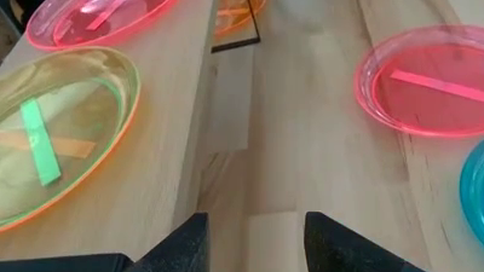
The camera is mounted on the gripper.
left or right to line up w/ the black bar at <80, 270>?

left

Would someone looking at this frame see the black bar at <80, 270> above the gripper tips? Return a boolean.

false

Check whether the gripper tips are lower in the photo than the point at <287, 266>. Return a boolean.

false

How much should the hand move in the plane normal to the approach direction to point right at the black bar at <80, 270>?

left by 6.2 cm, down by 3.0 cm

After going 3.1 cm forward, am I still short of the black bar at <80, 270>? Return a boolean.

false

